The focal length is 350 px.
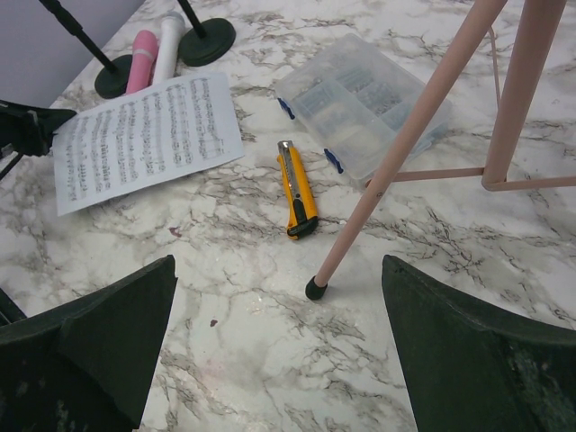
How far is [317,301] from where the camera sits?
0.375 meters

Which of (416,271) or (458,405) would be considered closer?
(458,405)

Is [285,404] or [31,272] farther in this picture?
[31,272]

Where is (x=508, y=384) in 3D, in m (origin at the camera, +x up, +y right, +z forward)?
(-0.030, 0.039, 0.062)

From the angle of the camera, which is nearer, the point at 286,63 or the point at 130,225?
the point at 130,225

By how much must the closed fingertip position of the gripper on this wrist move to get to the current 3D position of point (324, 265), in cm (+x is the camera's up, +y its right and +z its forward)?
(-2.5, 3.8, 18.7)

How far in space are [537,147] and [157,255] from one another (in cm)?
47.2

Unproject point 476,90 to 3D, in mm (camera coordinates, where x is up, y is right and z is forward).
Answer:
(158, 229, 430)

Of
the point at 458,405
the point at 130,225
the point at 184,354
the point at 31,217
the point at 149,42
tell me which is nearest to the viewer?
the point at 458,405

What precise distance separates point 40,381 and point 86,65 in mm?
947

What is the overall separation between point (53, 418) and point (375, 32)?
59.3cm

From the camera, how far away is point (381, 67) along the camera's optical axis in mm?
443

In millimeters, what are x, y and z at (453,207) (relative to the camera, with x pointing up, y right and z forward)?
(12, 172, 373)

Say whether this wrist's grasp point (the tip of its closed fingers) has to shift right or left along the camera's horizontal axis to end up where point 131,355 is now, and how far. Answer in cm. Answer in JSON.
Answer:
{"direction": "left", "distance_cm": 4.4}

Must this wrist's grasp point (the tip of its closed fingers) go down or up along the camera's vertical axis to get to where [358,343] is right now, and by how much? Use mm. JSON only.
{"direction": "down", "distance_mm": 102}

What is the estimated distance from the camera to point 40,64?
753 millimetres

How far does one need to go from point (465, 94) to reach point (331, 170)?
19.0 centimetres

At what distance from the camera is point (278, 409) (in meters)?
0.339

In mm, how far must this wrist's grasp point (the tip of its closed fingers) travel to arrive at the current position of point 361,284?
238

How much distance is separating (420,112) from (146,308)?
18.4 cm

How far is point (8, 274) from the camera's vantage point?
556mm

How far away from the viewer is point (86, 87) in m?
0.746

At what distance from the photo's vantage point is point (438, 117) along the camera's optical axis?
414 millimetres

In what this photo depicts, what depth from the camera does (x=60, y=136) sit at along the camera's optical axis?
57.4 cm

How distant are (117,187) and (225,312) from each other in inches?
10.38

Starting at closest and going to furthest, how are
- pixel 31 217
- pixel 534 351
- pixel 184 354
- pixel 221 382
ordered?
pixel 534 351 < pixel 221 382 < pixel 184 354 < pixel 31 217

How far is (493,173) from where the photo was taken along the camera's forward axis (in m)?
0.311
